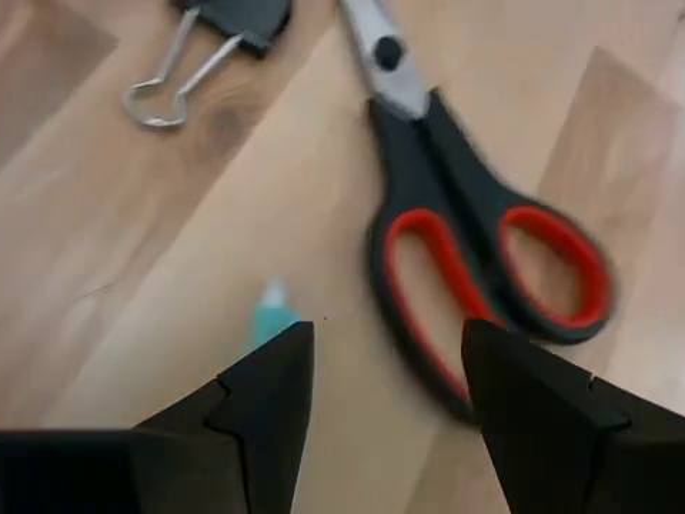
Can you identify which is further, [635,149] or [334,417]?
[635,149]

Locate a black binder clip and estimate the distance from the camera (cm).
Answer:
[217,34], 13.7 cm

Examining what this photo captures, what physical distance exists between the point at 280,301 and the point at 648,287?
13.0 centimetres

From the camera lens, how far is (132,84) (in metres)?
0.127

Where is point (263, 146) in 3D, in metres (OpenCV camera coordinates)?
(-0.023, -0.032, 0.134)

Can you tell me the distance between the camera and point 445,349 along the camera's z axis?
0.438ft

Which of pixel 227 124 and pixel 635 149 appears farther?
pixel 635 149

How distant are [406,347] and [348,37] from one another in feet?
0.331

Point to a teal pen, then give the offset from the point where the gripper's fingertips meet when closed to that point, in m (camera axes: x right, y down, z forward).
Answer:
(270, 309), offset (-0.031, -0.006, 0.014)

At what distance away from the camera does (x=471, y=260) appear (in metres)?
0.134

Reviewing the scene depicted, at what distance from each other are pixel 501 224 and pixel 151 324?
3.95 inches

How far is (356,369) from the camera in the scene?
12.5 centimetres

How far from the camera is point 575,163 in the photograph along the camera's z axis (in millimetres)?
165

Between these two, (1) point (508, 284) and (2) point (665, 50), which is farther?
(2) point (665, 50)

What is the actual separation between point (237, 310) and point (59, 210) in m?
0.050

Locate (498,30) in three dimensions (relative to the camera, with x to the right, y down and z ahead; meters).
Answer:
(0.058, -0.084, 0.171)

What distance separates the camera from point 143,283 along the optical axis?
11.6cm

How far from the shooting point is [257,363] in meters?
0.081

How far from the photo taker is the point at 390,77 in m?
0.148
